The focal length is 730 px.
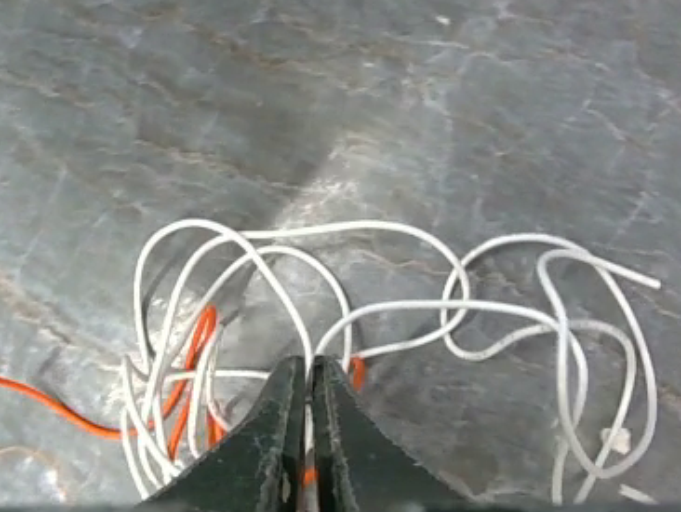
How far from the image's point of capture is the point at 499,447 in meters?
0.18

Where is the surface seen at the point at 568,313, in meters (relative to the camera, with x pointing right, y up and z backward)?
(0.055, -0.014, -0.178)

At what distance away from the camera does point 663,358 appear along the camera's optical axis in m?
0.17

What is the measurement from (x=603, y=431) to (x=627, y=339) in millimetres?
23

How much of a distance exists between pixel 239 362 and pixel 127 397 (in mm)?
35

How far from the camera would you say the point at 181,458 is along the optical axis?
7.68 inches

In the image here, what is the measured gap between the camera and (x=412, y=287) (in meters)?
0.19

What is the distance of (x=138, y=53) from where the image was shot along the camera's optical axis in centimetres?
20.5

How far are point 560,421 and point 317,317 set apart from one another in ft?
0.22

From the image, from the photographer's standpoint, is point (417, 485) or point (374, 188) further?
point (374, 188)

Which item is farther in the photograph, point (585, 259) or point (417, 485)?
point (585, 259)

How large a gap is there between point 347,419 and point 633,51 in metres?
0.12

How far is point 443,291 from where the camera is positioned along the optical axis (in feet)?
0.60

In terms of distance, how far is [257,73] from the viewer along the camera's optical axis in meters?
0.20

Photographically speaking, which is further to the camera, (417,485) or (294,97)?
(294,97)

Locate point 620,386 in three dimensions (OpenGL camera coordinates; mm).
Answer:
(67, -31, -174)

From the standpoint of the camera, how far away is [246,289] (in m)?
0.20

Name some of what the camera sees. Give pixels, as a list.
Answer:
- white cable [283, 239]
- orange cable [32, 393]
